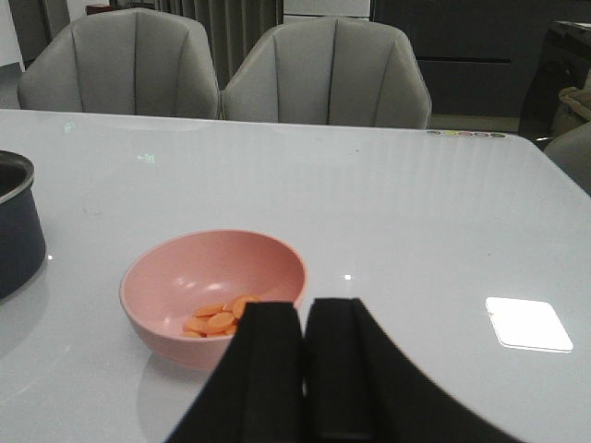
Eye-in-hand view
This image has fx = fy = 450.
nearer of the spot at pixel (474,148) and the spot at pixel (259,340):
The spot at pixel (259,340)
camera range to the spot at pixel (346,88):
104.4 centimeters
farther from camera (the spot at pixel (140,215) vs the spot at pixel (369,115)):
The spot at pixel (369,115)
